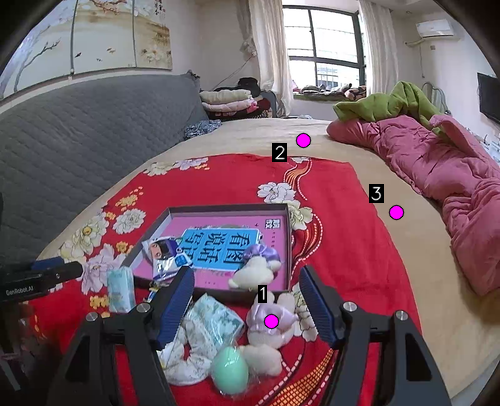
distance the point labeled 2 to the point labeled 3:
2.3 ft
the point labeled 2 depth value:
3.1 ft
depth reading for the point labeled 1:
0.6 ft
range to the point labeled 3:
1.3 ft
